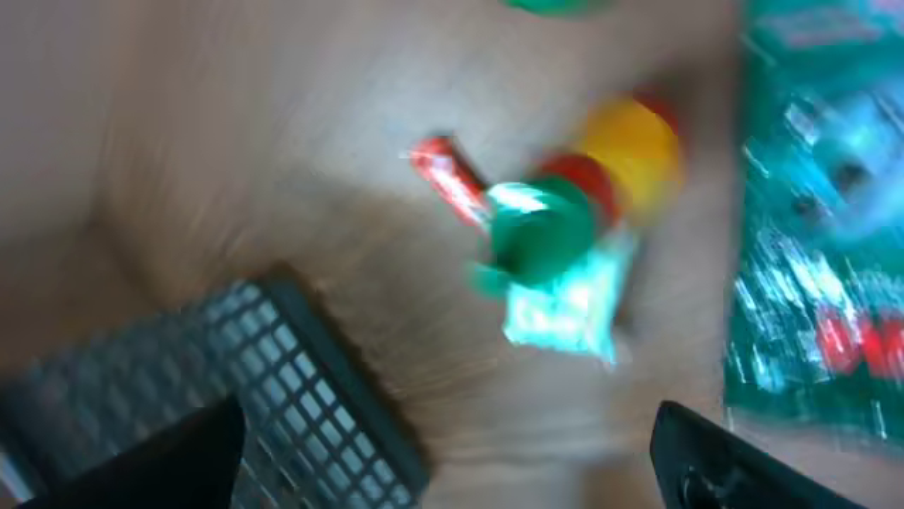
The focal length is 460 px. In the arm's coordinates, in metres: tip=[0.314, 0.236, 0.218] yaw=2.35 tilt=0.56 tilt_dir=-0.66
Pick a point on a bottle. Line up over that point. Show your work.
Bottle: pixel (544, 228)
Spot straight below the gripper: (620, 201)
Offset right in the image ~ -0.021 m
Offset up in the image ~ -0.006 m
Image right, in the arm's axes = (cos(yaw), sin(yaw)) = (cos(2.35), sin(2.35)) = (-0.703, 0.711)
Image up, in the arm's axes = (-sin(yaw), cos(yaw)) = (-0.711, -0.703)
Move = offset right * image right + offset up * image up = -0.021 * (-0.703, 0.711) + (-0.006) * (-0.711, -0.703) = (0.019, -0.011) m
Goal = tip + move = (0.314, 0.236) + (0.019, -0.011) = (0.333, 0.225) m
Distance to move = sqrt(0.019**2 + (-0.011)**2) = 0.022 m
Already lined up (within 0.02 m)? 0.022 >= 0.02, so no
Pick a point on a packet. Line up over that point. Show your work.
Packet: pixel (565, 303)
Spot straight below the gripper: (620, 201)
Offset right in the image ~ -0.031 m
Offset up in the image ~ -0.095 m
Image right, in the arm's axes = (cos(yaw), sin(yaw)) = (cos(2.35), sin(2.35)) = (-0.703, 0.711)
Image up, in the arm's axes = (-sin(yaw), cos(yaw)) = (-0.711, -0.703)
Move = offset right * image right + offset up * image up = -0.031 * (-0.703, 0.711) + (-0.095) * (-0.711, -0.703) = (0.089, 0.045) m
Goal = tip + move = (0.314, 0.236) + (0.089, 0.045) = (0.403, 0.281) m
Distance to move = sqrt(0.089**2 + 0.045**2) = 0.100 m
Already lined up (within 0.02 m)? 0.100 >= 0.02, so no
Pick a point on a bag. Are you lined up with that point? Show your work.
Bag: pixel (819, 255)
Spot straight below the gripper: (620, 201)
Offset right in the image ~ 0.089 m
Offset up in the image ~ -0.036 m
Image right, in the arm's axes = (cos(yaw), sin(yaw)) = (cos(2.35), sin(2.35)) = (-0.703, 0.711)
Image up, in the arm's axes = (-sin(yaw), cos(yaw)) = (-0.711, -0.703)
Move = offset right * image right + offset up * image up = 0.089 * (-0.703, 0.711) + (-0.036) * (-0.711, -0.703) = (-0.037, 0.089) m
Goal = tip + move = (0.314, 0.236) + (-0.037, 0.089) = (0.277, 0.325) m
Distance to move = sqrt((-0.037)**2 + 0.089**2) = 0.096 m
Lined up (within 0.02 m)? 0.096 >= 0.02, so no
